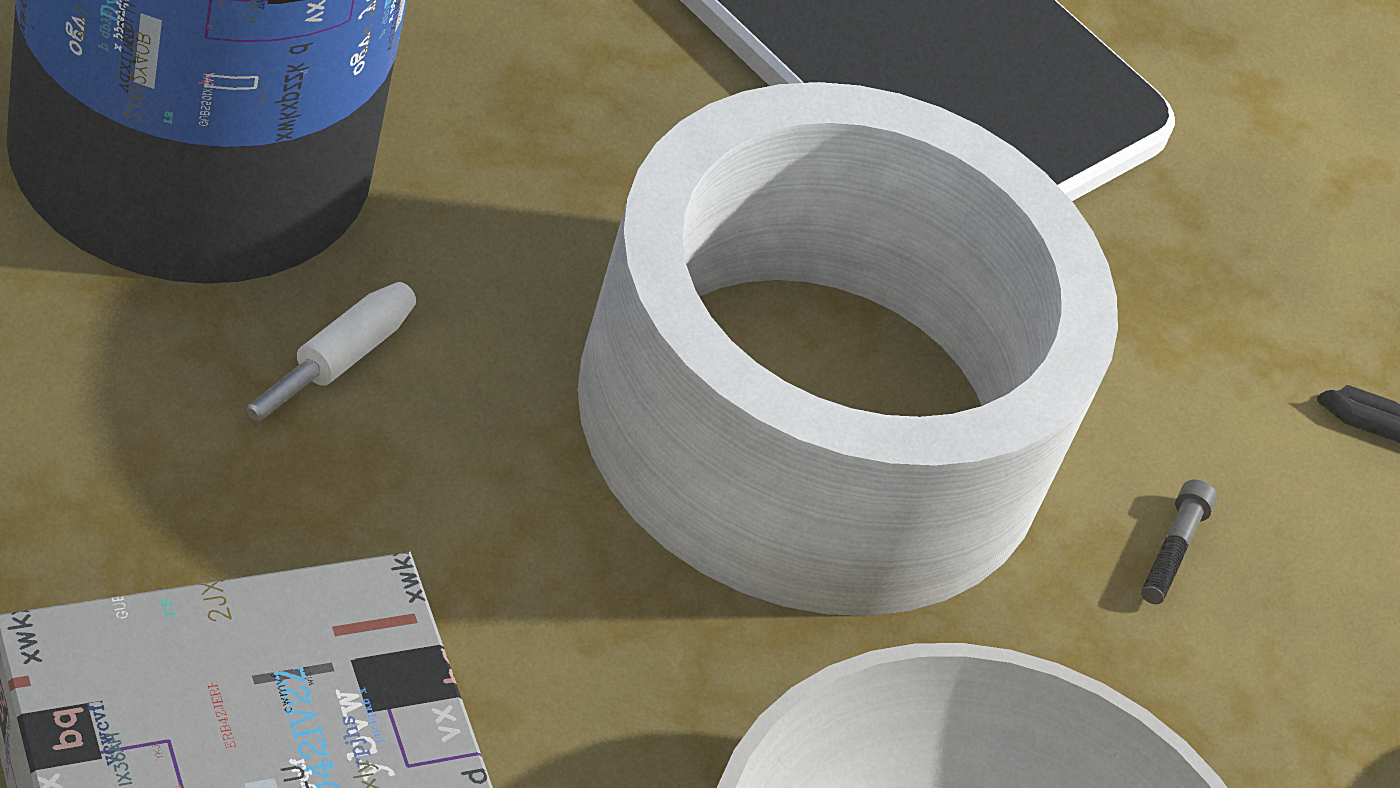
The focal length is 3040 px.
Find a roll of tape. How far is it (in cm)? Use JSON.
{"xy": [890, 241], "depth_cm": 63.8}
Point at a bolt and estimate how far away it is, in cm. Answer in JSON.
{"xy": [1179, 537], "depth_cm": 61.9}
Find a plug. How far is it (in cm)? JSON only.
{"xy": [340, 345], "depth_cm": 60.0}
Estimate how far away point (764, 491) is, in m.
0.571
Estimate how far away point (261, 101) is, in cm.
57.7
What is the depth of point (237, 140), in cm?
58.4
